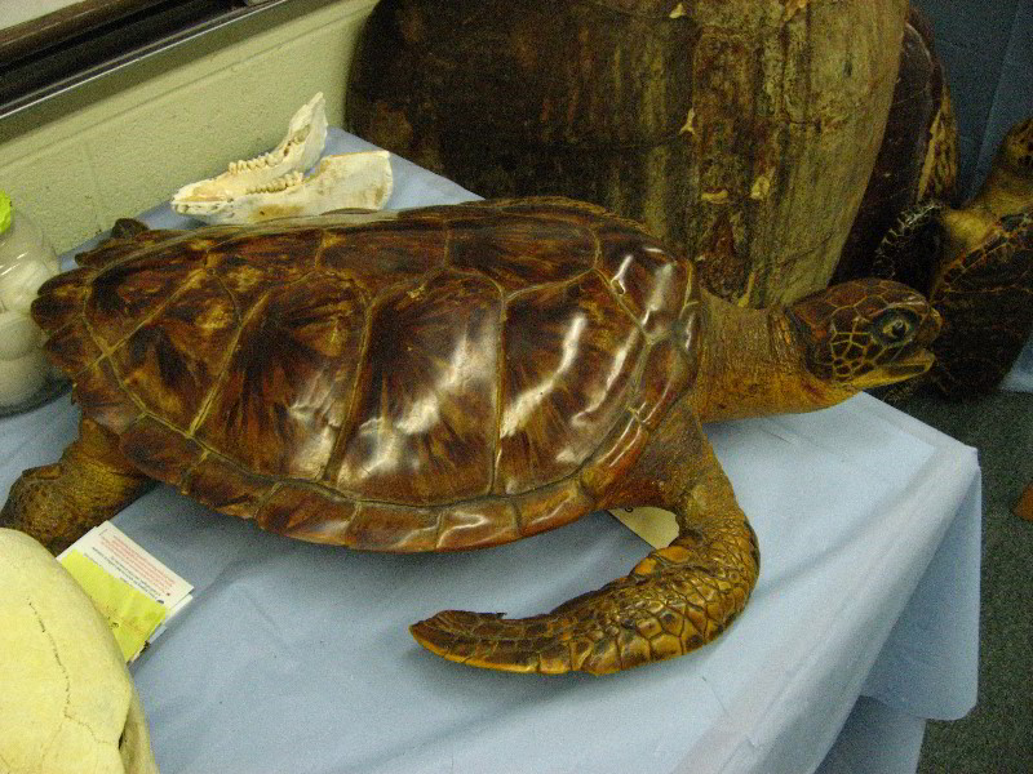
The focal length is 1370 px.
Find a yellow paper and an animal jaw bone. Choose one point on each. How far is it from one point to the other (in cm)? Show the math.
Yellow paper: at (118, 604), depth ≈ 102.0 cm
Animal jaw bone: at (304, 192), depth ≈ 132.2 cm
Difference in the image plane ≈ 36.2 cm
Depth difference = 132.2 - 102.0 = 30.2 cm
Total distance = √(difference in the image plane² + depth difference²) = √(36.2² + 30.2²) = 47.1 cm
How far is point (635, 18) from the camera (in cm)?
134.1
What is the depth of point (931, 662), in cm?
118.3
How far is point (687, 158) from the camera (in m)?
1.398
